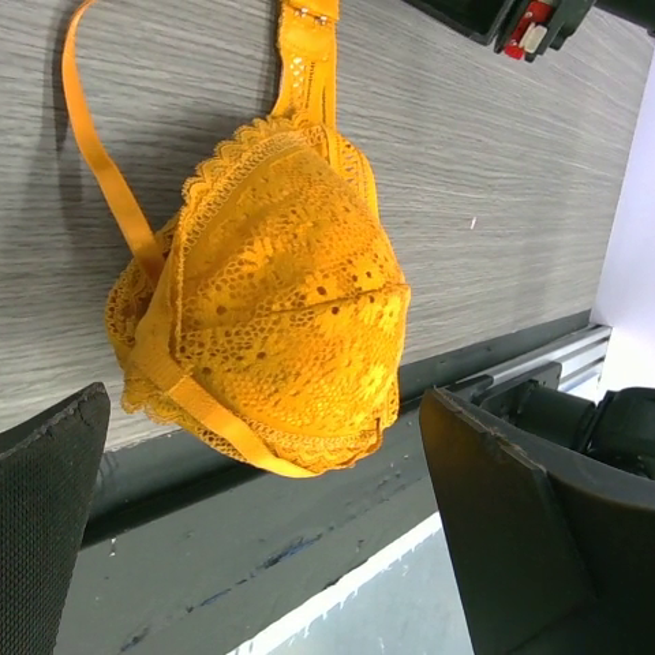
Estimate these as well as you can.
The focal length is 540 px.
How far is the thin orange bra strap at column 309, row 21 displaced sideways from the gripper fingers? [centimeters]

1.7 right

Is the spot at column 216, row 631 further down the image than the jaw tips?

Yes.

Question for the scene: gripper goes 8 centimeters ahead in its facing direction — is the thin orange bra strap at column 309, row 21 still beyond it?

Yes.

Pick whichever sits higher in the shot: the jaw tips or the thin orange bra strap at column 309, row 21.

The thin orange bra strap at column 309, row 21.

